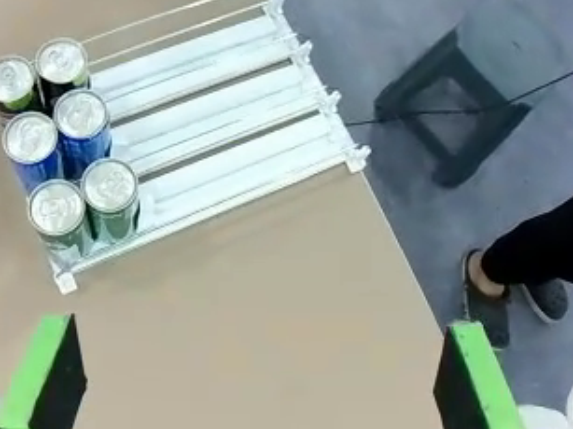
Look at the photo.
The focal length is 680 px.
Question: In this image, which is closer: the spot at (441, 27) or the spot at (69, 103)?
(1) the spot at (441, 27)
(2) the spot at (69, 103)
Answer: (2) the spot at (69, 103)

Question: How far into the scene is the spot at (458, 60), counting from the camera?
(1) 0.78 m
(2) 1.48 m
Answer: (2) 1.48 m

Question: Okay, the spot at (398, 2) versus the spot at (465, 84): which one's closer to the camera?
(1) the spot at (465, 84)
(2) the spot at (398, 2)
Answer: (1) the spot at (465, 84)

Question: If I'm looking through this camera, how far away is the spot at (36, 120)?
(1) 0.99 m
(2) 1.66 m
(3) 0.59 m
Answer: (3) 0.59 m

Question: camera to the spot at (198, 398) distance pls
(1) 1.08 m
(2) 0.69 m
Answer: (2) 0.69 m

